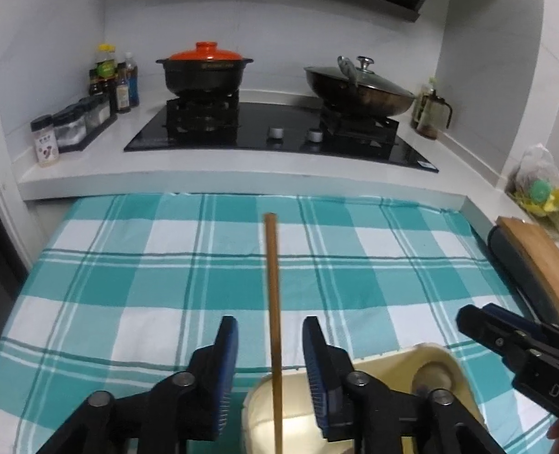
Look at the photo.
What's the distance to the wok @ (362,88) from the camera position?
About 578 millimetres.
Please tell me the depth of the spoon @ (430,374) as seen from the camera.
About 170 millimetres.
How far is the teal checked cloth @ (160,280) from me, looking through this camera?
342 millimetres.
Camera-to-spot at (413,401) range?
Looks like 63 millimetres.
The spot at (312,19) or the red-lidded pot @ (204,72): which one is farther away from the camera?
It's the spot at (312,19).
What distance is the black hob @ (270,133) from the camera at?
The depth is 596 millimetres.
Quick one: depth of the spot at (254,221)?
Looks like 463 millimetres.
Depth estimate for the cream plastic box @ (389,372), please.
174 millimetres from the camera.
